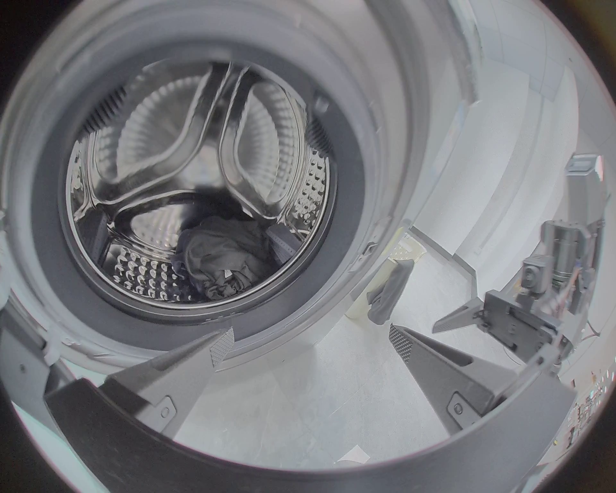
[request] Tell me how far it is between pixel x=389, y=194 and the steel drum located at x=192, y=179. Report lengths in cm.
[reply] 34.9
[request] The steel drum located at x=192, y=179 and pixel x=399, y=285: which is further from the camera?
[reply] pixel x=399, y=285
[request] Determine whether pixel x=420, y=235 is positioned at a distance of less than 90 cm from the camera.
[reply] Nope.
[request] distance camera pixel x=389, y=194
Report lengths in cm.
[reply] 17.4
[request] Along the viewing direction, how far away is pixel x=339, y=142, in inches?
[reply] 4.6
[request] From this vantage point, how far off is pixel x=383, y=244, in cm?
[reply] 24.5
